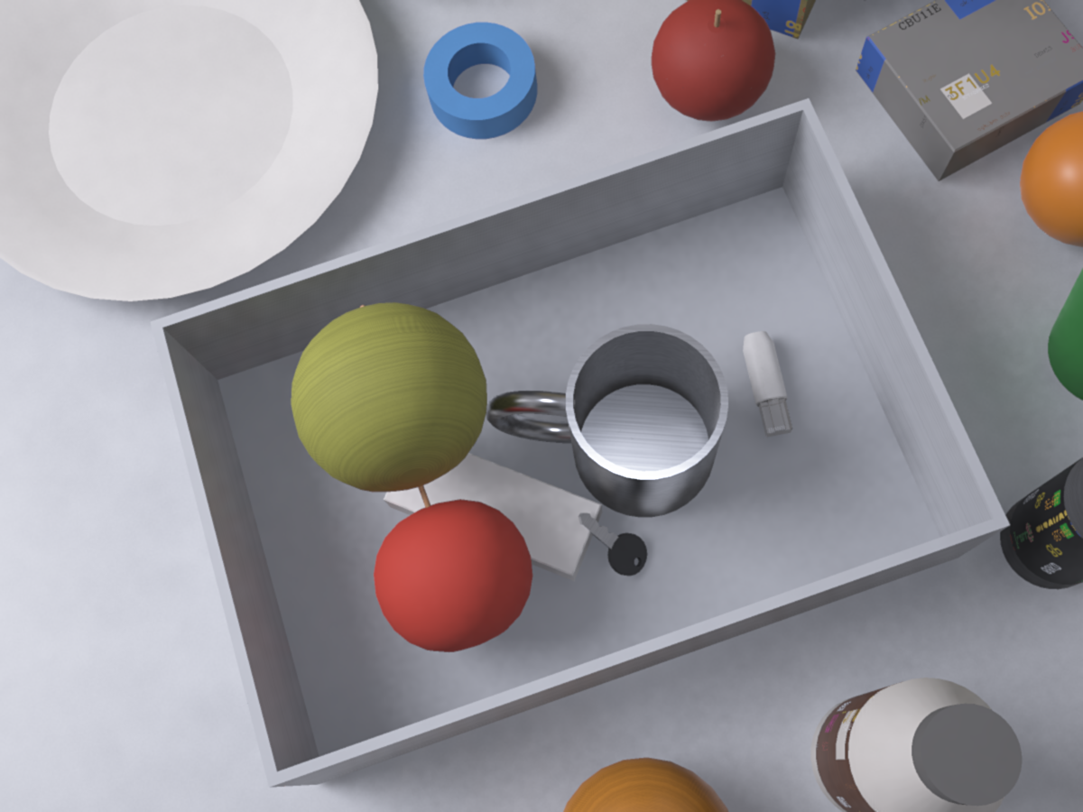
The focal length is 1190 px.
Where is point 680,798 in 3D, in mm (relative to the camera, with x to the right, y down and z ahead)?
(53, 149, 453)

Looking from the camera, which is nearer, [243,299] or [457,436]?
[457,436]

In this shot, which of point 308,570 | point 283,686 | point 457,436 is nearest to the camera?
point 457,436

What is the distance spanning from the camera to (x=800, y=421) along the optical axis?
0.550 m

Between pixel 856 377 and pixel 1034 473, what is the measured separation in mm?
89

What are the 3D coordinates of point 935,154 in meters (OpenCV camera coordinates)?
(0.189, -0.121, 0.572)

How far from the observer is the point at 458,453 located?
47.6 centimetres

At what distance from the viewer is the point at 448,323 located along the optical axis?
47.9 centimetres

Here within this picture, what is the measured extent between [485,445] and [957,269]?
24.0 cm

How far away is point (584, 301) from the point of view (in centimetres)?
57.5

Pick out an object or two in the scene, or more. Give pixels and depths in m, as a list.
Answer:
- key [618, 547]: 0.528 m

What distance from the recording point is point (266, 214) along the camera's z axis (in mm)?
590

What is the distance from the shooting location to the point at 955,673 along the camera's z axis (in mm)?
516

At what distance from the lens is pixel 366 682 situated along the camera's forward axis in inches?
20.84

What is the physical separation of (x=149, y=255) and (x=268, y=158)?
7.8 centimetres

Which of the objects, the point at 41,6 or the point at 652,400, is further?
the point at 41,6

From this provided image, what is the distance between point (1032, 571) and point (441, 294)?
293 mm

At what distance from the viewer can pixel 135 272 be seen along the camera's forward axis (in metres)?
0.582
